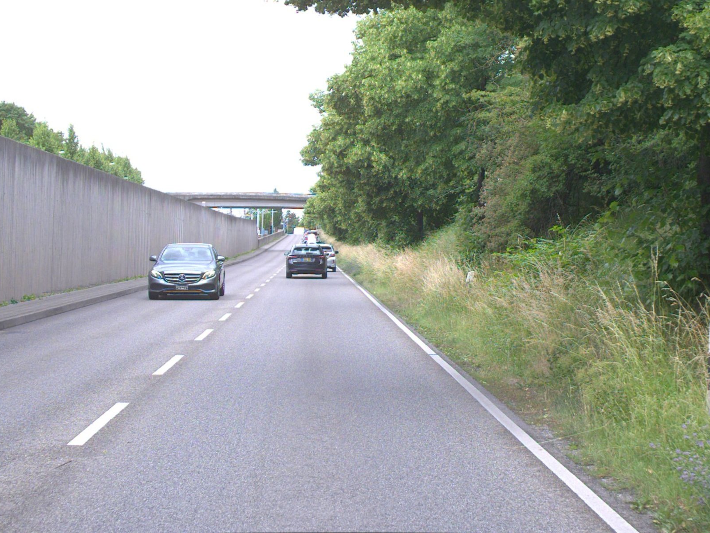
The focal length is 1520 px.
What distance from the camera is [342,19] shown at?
16734 millimetres

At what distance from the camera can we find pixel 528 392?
15521 millimetres

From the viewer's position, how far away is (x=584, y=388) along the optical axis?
13908 mm

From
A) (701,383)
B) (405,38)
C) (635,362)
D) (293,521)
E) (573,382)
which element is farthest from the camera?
(405,38)

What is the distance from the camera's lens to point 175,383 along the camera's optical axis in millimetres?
16225

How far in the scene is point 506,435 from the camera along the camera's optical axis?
12.2m

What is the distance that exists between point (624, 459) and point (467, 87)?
23.4 meters

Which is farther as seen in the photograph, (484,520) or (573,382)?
(573,382)

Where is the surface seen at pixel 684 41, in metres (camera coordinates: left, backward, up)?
(-3.02, -14.01, 2.05)

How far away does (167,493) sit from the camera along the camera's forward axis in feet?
29.9

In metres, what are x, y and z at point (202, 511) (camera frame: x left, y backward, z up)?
(0.87, -8.64, -1.38)

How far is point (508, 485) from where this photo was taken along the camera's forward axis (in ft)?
31.8

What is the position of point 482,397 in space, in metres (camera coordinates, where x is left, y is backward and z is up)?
(-1.26, -15.08, -1.28)

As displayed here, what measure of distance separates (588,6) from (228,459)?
5.52 metres

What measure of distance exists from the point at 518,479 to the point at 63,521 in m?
3.11

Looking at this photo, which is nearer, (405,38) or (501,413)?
(501,413)

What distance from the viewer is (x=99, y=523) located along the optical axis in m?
8.19

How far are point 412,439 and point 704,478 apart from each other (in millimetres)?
4158

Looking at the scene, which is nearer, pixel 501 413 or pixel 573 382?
pixel 501 413

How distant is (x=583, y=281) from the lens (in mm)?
21591

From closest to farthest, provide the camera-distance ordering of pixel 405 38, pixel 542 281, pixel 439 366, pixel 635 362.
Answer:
pixel 635 362 < pixel 439 366 < pixel 542 281 < pixel 405 38

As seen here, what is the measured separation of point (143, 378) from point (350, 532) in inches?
353

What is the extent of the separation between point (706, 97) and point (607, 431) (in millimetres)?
3010
